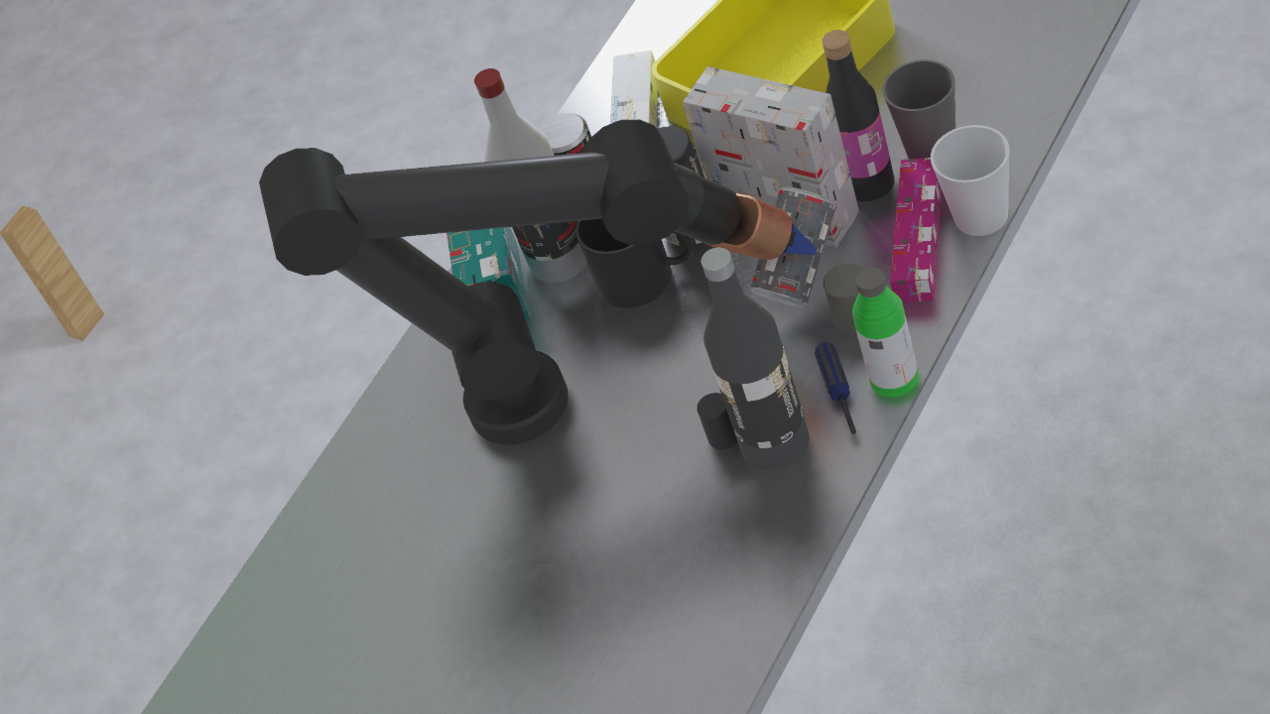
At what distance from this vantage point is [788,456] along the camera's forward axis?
2383 mm

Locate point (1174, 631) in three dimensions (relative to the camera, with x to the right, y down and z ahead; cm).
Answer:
(76.0, 38.7, 315.2)

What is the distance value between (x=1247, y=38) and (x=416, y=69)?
155.3 cm

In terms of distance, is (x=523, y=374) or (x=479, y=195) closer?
(x=479, y=195)

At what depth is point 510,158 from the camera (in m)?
2.501

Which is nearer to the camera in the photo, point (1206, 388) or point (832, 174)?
point (832, 174)

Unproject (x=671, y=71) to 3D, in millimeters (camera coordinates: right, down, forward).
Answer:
(45, -353, 2765)

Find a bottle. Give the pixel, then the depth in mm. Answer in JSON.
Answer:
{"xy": [857, 120], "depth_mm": 2511}

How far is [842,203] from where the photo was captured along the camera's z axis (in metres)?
2.559

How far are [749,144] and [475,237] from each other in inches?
13.64

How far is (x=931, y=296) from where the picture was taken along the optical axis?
2.484 m

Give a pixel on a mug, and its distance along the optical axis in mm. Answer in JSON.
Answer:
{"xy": [627, 265], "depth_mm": 2540}

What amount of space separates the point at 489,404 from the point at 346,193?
369 mm

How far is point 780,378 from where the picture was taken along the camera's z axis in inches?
90.58

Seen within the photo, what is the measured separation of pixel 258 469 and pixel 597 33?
1103 millimetres

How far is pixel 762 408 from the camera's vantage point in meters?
2.314

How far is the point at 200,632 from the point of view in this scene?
8.019ft

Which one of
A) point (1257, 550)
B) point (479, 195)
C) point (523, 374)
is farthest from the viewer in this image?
point (1257, 550)

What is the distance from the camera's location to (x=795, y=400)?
234.8cm
